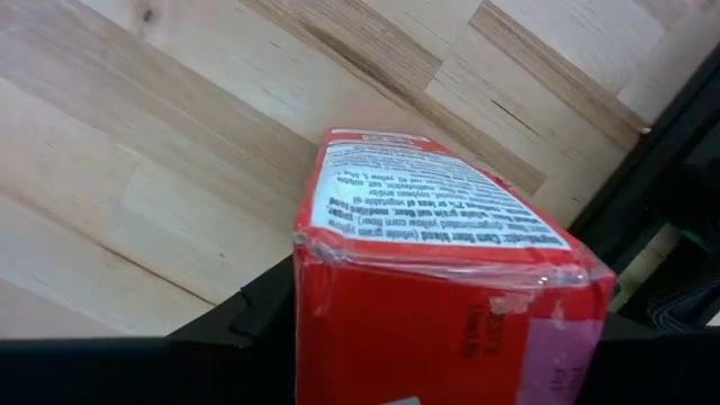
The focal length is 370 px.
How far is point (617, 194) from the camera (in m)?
0.159
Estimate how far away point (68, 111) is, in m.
0.152
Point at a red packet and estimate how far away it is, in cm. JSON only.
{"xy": [453, 290], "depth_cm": 5.2}
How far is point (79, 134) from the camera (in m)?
0.155
